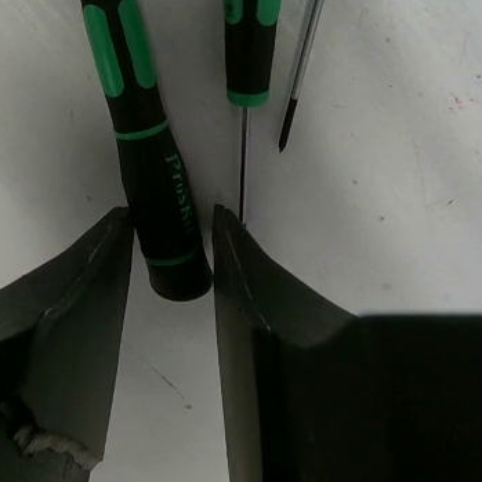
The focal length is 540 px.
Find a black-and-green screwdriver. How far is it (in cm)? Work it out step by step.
Pixel: (152, 166)
Endpoints: (97, 67), (149, 54)
Span in pixels = √((149 - 97)² + (67 - 54)²) = 54 px
Physical span ≈ 1.2 cm
Distance = focal length × physical span / span in pixels = 540 × 1.2 / 54 = 12.0 cm
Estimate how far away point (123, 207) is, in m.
0.142
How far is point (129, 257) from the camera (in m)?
0.137
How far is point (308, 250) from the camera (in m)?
0.152
